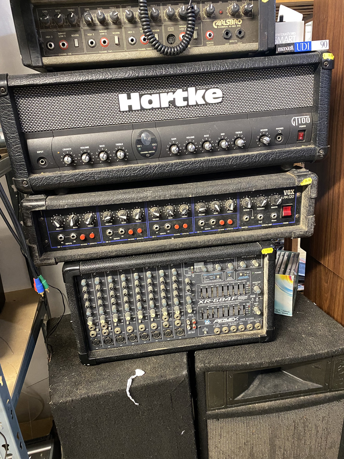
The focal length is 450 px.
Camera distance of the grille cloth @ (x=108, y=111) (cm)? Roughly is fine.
approximately 89 centimeters
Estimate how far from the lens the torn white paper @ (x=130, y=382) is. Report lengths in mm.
approximately 953 millimeters
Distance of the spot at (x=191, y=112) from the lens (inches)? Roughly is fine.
approximately 36 inches
